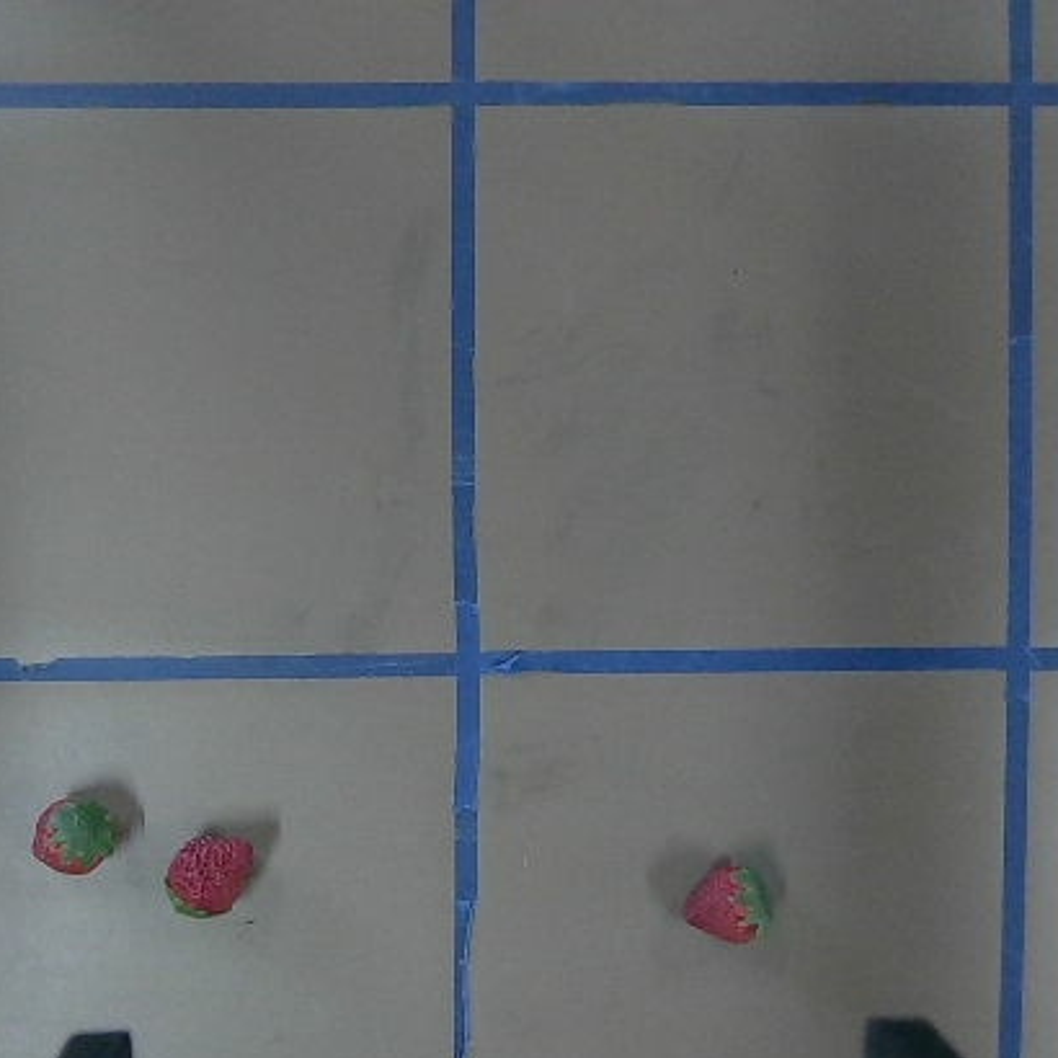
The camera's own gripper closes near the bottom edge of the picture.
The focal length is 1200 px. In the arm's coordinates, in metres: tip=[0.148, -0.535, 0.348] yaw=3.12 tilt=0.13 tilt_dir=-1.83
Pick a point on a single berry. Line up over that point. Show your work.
Single berry: at (726, 899)
Spot straight below the gripper: (415, 776)
Gap right in the picture: about 0.126 m
Gap up in the picture: about -0.051 m
Picture right, in the arm's axes = (cos(yaw), sin(yaw)) = (cos(3.12), sin(3.12)) = (-1.000, 0.022)
Picture up, in the arm's axes = (-sin(yaw), cos(yaw)) = (-0.022, -1.000)
Move = gap right * picture right + gap up * picture up = 0.126 * (-1.000, 0.022) + (-0.051) * (-0.022, -1.000) = (-0.125, 0.054) m
Target = tip + move = (0.148, -0.535) + (-0.125, 0.054) = (0.023, -0.481) m
Length of the move = sqrt((-0.125)^2 + 0.054^2) = 0.136 m
Lined up to begin with (within 0.02 m)? 0.136 >= 0.02, so no
